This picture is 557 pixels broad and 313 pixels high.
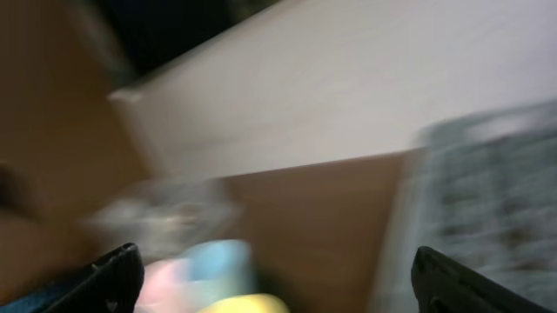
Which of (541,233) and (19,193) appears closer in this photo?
(541,233)

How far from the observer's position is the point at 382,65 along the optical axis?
0.561m

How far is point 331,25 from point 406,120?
251mm

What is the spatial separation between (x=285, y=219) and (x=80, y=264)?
0.630 m

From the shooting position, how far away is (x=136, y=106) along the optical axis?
102.9 centimetres

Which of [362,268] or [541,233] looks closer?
[541,233]

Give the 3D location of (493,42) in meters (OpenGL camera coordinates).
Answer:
(0.360, 0.188, -0.463)

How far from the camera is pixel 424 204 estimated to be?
336 millimetres

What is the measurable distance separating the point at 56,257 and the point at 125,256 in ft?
3.218

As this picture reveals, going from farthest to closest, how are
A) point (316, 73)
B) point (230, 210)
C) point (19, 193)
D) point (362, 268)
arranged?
point (19, 193) → point (230, 210) → point (316, 73) → point (362, 268)

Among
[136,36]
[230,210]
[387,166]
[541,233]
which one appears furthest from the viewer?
[136,36]

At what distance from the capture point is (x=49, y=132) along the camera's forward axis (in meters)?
0.851

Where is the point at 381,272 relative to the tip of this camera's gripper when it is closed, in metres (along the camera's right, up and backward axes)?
(0.132, -0.111, -0.255)

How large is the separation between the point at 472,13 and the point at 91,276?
599 mm

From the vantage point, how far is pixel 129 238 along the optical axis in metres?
0.702

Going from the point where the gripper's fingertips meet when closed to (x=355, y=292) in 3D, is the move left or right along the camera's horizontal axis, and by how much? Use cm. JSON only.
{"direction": "right", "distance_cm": 9.6}

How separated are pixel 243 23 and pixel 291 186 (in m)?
0.409

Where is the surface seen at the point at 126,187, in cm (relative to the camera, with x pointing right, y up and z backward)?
(-54.1, -11.6, -101.7)

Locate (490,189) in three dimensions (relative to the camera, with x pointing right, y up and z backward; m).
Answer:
(0.288, -0.046, -0.375)

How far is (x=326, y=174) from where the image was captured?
667mm

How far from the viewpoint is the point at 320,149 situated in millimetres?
718

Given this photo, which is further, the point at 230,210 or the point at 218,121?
the point at 218,121

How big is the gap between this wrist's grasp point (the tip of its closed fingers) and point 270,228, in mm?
468

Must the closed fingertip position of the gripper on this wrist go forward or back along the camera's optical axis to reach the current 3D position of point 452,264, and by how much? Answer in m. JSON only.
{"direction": "back", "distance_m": 0.019}

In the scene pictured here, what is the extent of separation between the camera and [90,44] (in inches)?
38.53

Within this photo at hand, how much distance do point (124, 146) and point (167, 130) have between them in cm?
18.2

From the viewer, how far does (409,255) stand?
268 mm
